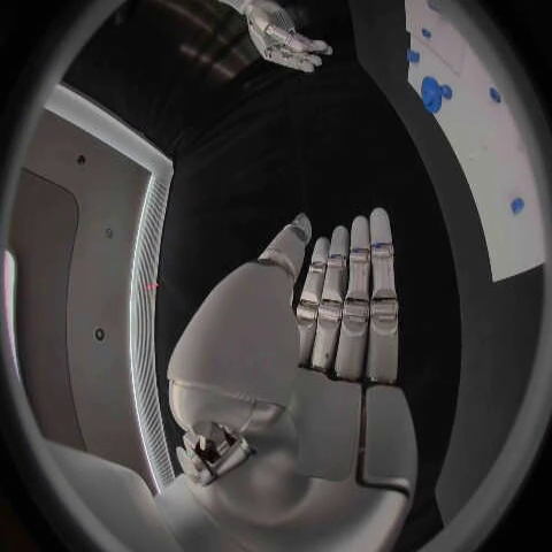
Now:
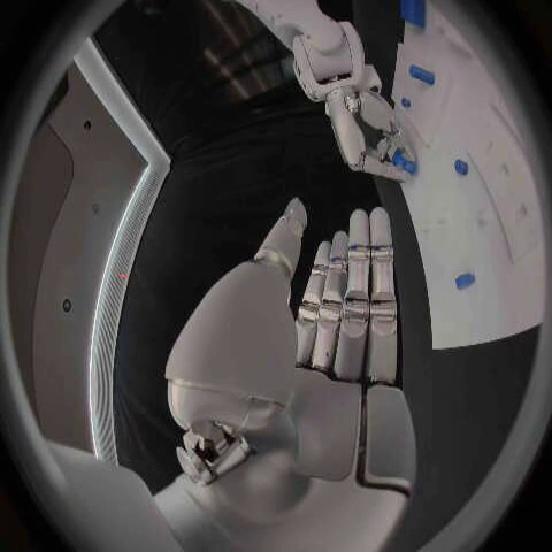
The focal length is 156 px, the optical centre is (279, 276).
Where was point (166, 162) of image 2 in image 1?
[168, 165]
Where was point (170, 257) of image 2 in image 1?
[192, 251]
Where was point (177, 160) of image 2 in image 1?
[179, 159]
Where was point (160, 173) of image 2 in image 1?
[165, 176]
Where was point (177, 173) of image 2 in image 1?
[182, 171]
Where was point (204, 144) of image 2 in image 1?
[202, 135]
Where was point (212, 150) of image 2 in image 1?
[212, 137]
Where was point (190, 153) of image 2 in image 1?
[190, 148]
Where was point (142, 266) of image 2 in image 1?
[166, 270]
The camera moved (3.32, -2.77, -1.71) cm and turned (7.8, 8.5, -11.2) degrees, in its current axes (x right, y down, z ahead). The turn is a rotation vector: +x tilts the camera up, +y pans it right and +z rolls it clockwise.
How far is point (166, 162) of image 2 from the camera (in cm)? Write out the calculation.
Same point in image 1: (168, 165)
Lens distortion: too large to triangulate
Estimated depth ≈ 108.0 cm
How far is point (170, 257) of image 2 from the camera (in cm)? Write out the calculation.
Same point in image 1: (192, 251)
Lens distortion: too large to triangulate
Estimated depth ≈ 84.8 cm
